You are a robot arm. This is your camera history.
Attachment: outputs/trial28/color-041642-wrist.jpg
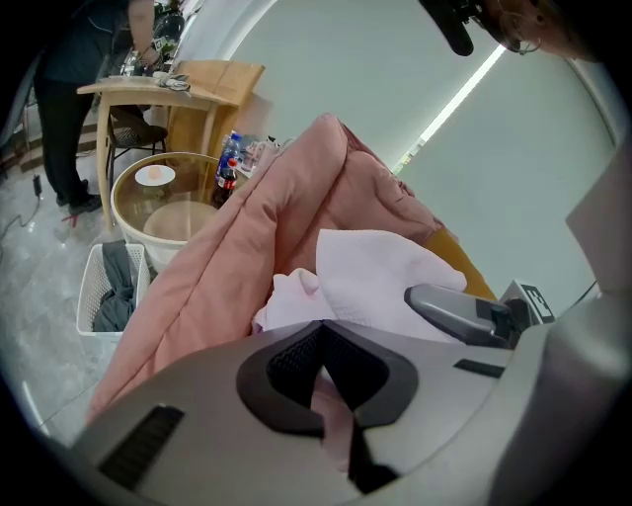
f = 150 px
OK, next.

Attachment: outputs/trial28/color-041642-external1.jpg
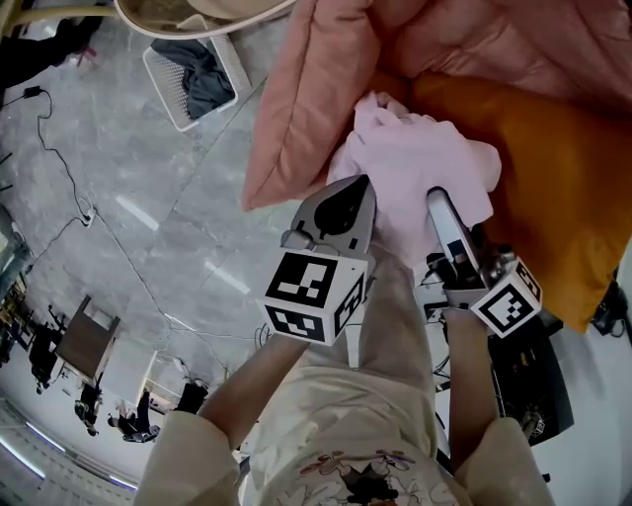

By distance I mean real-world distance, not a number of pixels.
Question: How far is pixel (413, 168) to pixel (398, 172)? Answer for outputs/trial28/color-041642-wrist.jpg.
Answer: 72 mm.

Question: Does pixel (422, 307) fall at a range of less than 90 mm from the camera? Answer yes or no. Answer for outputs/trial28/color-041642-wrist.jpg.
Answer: No.

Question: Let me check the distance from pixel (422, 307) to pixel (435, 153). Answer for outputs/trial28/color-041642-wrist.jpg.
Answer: 767 mm.

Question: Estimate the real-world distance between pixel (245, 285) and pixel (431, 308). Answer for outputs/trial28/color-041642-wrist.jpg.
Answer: 236 mm.

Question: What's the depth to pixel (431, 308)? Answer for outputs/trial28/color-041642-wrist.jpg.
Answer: 109 mm.

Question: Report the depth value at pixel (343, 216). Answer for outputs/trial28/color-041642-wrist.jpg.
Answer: 406 mm.

